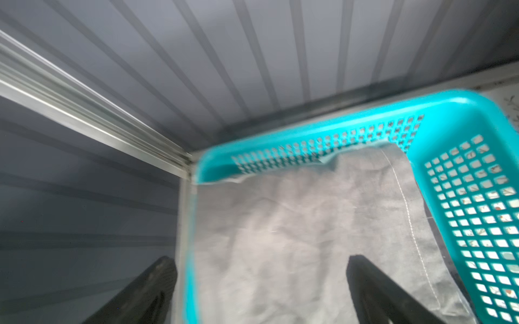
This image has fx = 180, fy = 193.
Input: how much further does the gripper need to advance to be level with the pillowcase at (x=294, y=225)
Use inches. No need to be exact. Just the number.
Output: 4
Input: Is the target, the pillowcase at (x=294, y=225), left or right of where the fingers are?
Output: right
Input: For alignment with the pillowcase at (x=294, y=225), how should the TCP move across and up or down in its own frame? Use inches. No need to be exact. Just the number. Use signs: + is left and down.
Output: (-2, 3)
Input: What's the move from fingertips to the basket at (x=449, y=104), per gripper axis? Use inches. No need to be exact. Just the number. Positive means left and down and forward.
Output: (-8, -2, 5)
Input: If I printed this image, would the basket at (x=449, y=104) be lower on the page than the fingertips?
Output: no
